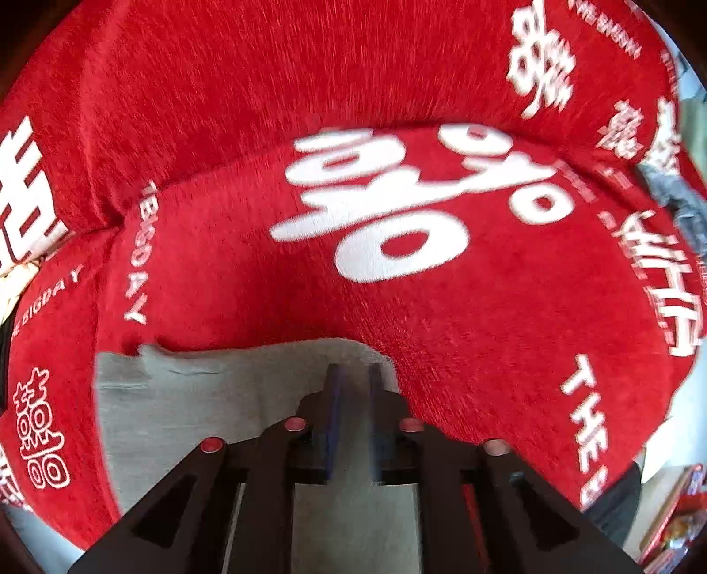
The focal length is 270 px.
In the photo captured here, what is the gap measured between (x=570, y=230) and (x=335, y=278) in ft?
0.91

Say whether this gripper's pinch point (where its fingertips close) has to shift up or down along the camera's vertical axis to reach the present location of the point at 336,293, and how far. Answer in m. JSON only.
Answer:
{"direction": "up", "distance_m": 0.040}

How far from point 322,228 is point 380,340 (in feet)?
0.37

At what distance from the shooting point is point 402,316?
19.7 cm

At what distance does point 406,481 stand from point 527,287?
203mm

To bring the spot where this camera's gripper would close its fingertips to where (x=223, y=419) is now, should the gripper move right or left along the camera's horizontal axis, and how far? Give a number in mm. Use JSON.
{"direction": "left", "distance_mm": 77}

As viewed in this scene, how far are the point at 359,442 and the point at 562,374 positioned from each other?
0.580 ft

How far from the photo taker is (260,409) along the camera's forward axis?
0.14 m

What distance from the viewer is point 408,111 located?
0.892ft

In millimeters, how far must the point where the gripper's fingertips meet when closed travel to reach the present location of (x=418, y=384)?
66

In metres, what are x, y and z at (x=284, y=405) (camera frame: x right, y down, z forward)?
(-0.038, 0.056, 0.135)

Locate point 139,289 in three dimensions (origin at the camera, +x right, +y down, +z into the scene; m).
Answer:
(-0.224, -0.011, 0.218)

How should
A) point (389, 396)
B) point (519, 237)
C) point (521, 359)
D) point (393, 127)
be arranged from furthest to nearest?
point (393, 127) → point (519, 237) → point (521, 359) → point (389, 396)

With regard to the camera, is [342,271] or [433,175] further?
[433,175]

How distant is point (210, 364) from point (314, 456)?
12.1cm

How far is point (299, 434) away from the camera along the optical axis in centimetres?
7.5

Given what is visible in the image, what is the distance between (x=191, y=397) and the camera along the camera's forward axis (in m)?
0.15

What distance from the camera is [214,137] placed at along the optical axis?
237 mm

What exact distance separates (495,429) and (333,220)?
218mm

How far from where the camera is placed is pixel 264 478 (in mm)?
56

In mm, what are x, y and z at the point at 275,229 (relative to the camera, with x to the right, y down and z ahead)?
(-73, -65, 237)

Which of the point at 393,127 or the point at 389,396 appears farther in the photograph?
the point at 393,127

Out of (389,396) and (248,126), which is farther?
(248,126)

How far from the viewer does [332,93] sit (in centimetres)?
23.2

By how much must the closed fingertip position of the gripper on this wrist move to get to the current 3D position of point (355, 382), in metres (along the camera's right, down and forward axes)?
(0.000, 0.009, 0.010)

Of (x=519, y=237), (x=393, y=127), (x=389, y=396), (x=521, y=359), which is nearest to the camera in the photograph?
(x=389, y=396)

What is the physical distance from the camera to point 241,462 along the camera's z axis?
0.218 ft
